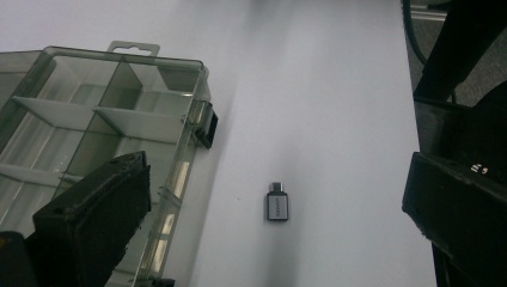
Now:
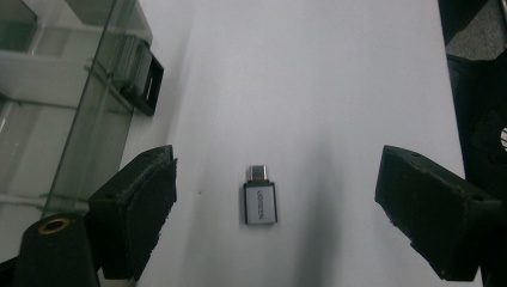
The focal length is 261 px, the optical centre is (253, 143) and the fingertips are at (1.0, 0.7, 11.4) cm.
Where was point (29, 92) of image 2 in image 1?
[138, 132]
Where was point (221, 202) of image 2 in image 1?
[252, 205]
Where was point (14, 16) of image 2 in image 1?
[128, 84]
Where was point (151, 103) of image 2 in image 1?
[210, 139]
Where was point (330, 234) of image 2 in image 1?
[324, 229]
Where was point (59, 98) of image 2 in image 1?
[155, 136]
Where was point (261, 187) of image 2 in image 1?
[279, 196]
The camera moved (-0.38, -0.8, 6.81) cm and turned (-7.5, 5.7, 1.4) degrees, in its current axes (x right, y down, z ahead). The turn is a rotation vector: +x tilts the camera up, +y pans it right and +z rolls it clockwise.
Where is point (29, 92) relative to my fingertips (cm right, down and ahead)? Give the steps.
Same point in image 1: (138, 132)
Lens distortion: small
Corrected for the turn = (138, 132) rotated by (7.5, -5.7, -1.4) degrees = (103, 99)
Parallax in x = 103 - 29 = 74 px
Pixels from centre = 103 - 253 = -150 px
Depth = (focal length · move right - pixels from centre · move ahead) / parallax = (261 · (-0.38) - (-150) · 6.81) / 74 = (-99.18 - (-1021.5)) / 74 = 922.32 / 74 = 12.5 cm
Right of the camera ≈ -10.9 cm
Down from the camera ≈ -2.5 cm
Offset = (right, down, depth) - fingertips = (-10.9, -2.5, 12.5) - (1.0, 0.7, 11.4) = (-11.9, -3.2, 1.1) cm
Between the fingers? no
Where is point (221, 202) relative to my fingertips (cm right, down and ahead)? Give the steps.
Same point in image 1: (252, 205)
Lens distortion: small
Corrected for the turn = (252, 205) rotated by (7.5, -5.7, -1.4) degrees = (227, 170)
Parallax in y = 170 - 202 = -32 px
Pixels from centre = 170 - 143 = 27 px
Depth = (focal length · move down - pixels from centre · move ahead) / parallax = (261 · (-0.8) - 27 · 6.81) / (-32) = (-208.8 - 183.87) / (-32) = -392.67 / (-32) = 12.3 cm
Right of the camera = (x - centre x) · depth / focal length = (221 - 253) · 12.3 / 261 = -1.5 cm
Down from the camera = (y - centre y) · depth / focal length = (202 - 143) · 12.3 / 261 = 2.8 cm
Offset = (right, down, depth) - fingertips = (-1.5, 2.8, 12.3) - (1.0, 0.7, 11.4) = (-2.5, 2.1, 0.9) cm
Between the fingers? no
